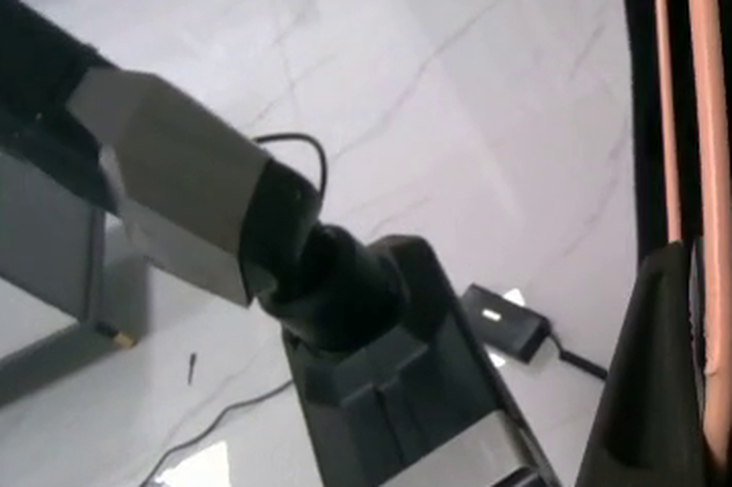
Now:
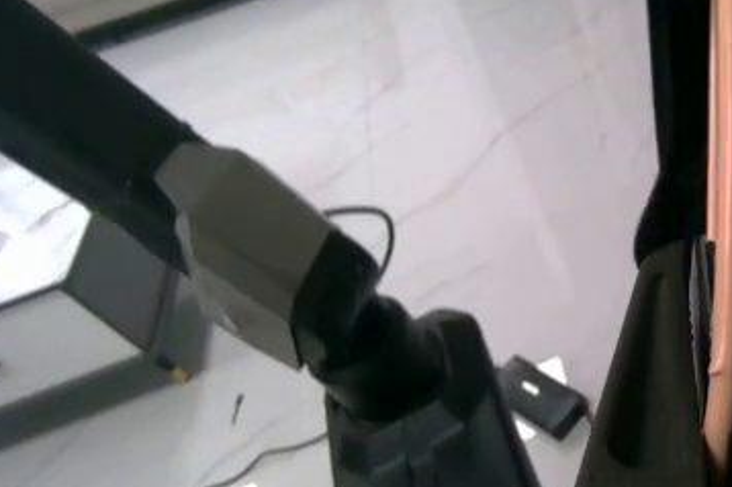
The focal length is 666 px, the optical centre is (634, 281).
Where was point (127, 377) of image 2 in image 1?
[69, 348]
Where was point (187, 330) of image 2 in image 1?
[123, 293]
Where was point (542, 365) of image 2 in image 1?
[501, 294]
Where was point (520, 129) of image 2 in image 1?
[449, 52]
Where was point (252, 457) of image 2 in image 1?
[216, 413]
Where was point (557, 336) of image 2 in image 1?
[512, 263]
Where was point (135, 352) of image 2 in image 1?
[72, 322]
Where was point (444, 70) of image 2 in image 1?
out of view
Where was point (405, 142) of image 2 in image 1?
[329, 75]
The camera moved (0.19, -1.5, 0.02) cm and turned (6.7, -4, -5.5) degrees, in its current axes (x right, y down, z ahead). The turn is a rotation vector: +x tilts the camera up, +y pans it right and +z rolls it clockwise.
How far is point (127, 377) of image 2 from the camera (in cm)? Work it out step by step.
Match in image 1: (69, 348)
Lens distortion: too large to triangulate
Depth by eye ≈ 171.3 cm
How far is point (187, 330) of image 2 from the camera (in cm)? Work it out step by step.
Match in image 1: (123, 293)
Lens distortion: too large to triangulate
Depth by eye ≈ 176.1 cm
